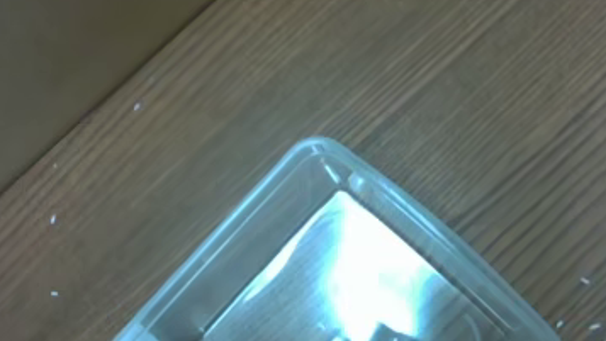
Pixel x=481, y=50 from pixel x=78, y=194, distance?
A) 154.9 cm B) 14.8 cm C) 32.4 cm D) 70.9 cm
C
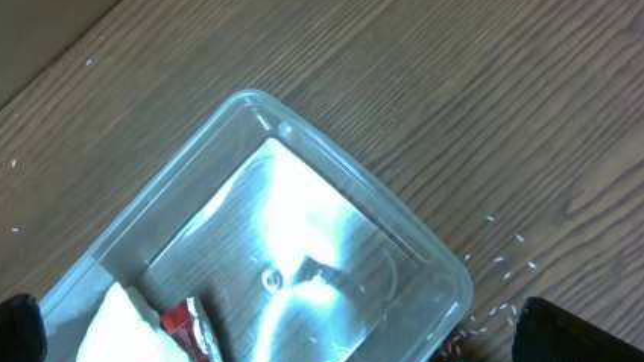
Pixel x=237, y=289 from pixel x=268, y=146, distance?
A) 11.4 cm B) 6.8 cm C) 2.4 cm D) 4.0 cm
A
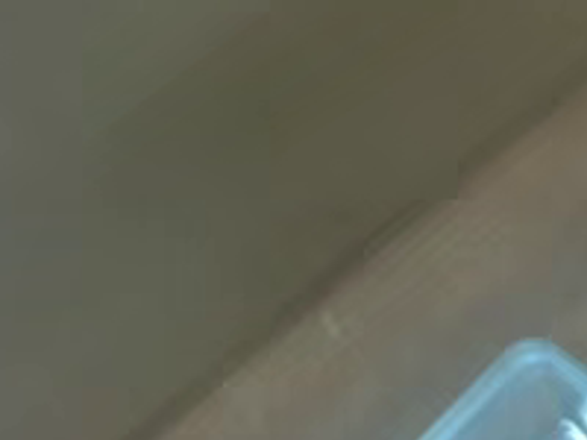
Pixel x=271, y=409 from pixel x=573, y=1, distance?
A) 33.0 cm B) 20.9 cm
A
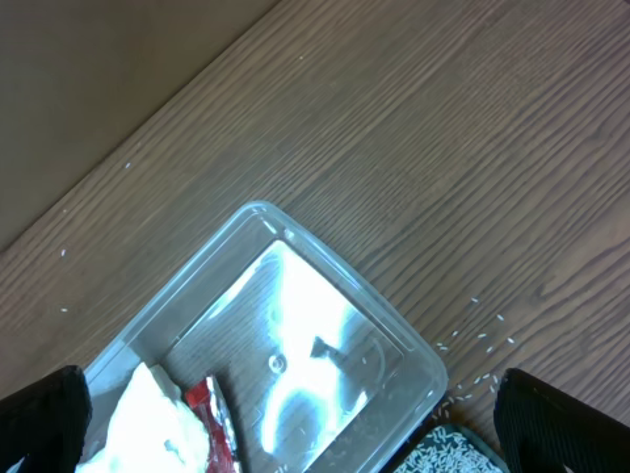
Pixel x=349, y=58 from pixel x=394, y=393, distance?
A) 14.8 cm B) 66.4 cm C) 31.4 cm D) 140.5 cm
C
